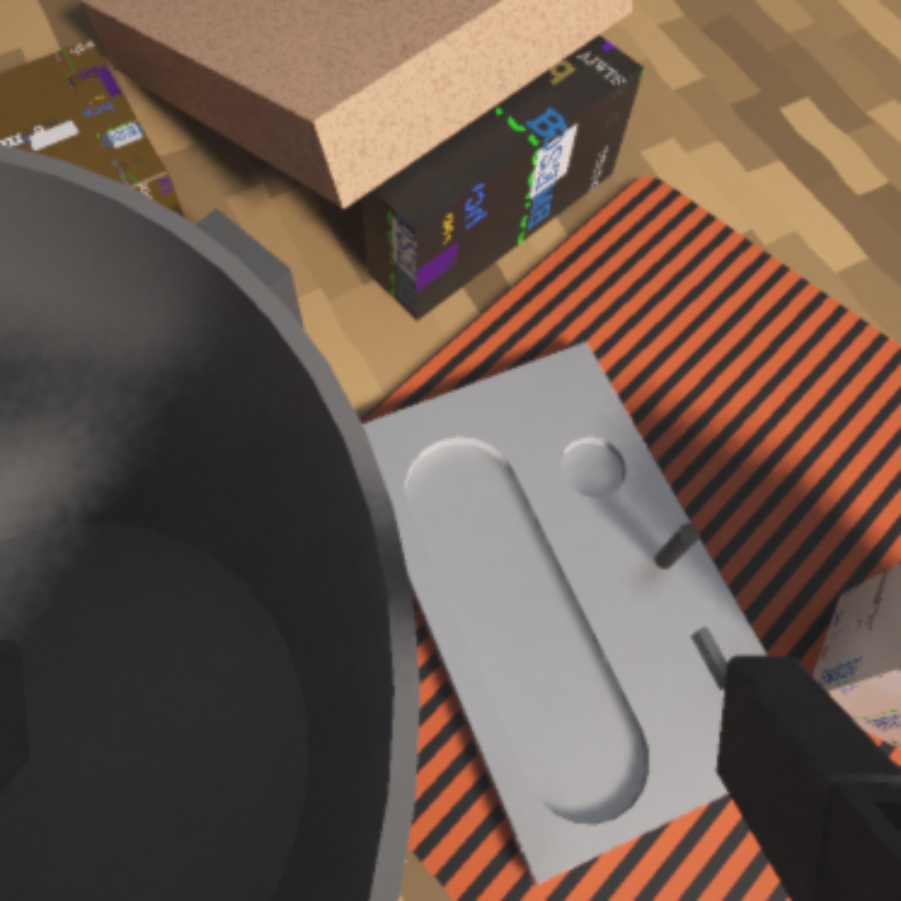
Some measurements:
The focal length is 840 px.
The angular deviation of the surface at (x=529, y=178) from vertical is 0 deg.
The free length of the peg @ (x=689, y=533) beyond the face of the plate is 31 millimetres.
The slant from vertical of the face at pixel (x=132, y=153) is 90 deg.
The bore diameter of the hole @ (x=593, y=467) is 24 millimetres.
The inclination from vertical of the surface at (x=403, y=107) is 19 deg.
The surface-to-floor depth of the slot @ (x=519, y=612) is 6 millimetres.
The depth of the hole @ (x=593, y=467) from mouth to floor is 5 millimetres.
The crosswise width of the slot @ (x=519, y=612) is 42 millimetres.
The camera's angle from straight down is 24 deg.
